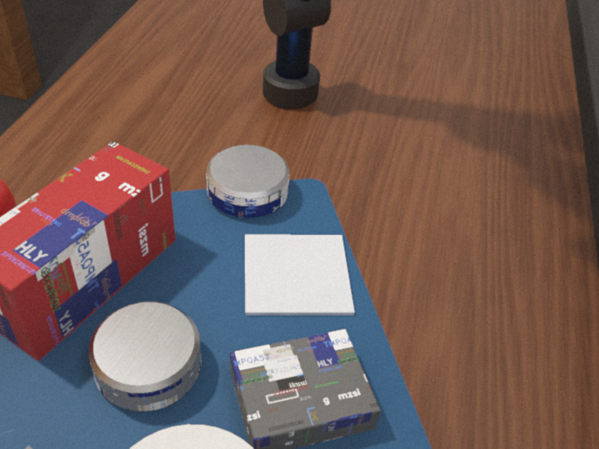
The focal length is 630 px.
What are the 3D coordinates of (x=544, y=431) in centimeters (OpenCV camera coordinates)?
(18.7, 15.8, 49.3)

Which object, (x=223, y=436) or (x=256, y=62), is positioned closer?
(x=223, y=436)

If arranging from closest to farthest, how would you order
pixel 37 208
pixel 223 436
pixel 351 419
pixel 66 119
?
pixel 223 436 < pixel 351 419 < pixel 37 208 < pixel 66 119

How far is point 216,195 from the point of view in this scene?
2.053 feet

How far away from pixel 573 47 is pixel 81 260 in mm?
1106

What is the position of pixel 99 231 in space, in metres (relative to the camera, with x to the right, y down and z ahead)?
(-0.160, 0.005, 0.495)

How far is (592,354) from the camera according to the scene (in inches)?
21.62

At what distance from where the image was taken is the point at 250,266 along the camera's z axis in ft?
1.916

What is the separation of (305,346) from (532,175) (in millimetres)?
371

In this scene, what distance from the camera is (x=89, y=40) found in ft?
7.969

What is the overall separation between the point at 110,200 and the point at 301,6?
12.98 inches

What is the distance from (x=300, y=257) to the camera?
598 millimetres

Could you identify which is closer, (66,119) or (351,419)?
(351,419)

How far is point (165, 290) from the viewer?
0.561 metres

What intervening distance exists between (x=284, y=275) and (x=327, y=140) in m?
0.223

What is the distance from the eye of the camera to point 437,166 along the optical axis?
721 millimetres

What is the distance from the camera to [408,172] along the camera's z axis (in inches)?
27.92
